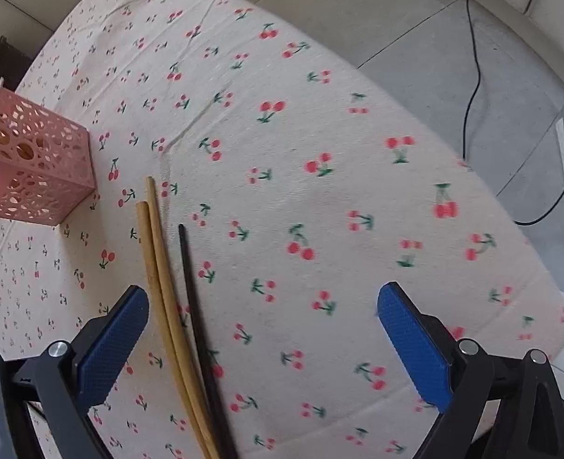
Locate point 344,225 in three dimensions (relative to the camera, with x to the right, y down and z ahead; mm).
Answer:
(30, -2, 138)

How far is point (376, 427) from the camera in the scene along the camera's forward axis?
0.122 m

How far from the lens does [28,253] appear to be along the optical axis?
21.7cm

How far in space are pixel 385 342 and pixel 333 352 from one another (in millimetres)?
26

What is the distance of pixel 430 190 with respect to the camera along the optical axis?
128 mm

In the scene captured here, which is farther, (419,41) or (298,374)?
(419,41)

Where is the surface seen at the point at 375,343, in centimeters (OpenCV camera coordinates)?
(4.6, 5.6, 12.9)

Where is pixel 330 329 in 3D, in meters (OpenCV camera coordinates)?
(0.025, 0.050, 0.135)

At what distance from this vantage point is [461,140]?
14.04 inches

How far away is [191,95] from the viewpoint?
172 mm

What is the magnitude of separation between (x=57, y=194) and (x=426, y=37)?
1.877 ft

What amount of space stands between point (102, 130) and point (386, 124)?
0.705 ft

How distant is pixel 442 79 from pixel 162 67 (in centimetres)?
41.8

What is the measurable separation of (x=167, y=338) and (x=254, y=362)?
55 mm

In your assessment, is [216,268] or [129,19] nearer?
[216,268]

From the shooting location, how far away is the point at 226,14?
173mm

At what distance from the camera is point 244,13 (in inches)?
6.66

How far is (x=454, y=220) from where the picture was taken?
0.403 feet

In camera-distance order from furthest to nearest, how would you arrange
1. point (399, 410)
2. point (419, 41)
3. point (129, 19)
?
point (419, 41) > point (129, 19) > point (399, 410)

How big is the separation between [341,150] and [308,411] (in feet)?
0.458

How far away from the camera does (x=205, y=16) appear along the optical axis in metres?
0.179

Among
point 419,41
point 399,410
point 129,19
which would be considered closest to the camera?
point 399,410
